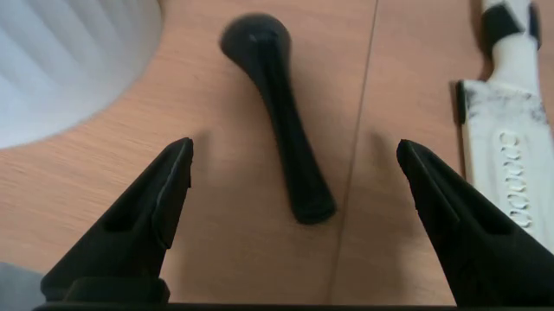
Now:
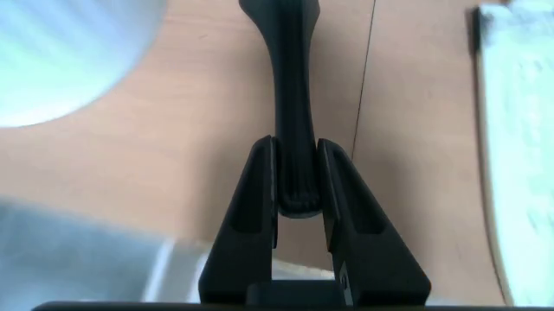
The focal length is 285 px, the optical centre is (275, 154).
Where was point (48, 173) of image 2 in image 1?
out of view
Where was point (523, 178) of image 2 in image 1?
hidden
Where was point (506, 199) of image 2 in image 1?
hidden
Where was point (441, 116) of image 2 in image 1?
hidden
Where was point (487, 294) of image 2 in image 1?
out of view
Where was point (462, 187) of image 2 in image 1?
hidden
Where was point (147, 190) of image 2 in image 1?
hidden
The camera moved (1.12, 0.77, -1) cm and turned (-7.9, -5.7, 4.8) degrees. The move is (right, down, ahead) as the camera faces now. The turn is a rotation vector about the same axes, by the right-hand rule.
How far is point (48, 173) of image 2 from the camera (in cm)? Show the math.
Same point in image 1: out of view, so can't triangulate
Depth by eye ≈ 18.6 cm
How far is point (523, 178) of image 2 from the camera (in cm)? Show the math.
Same point in image 1: hidden, so can't triangulate
Depth by eye ≈ 15.1 cm
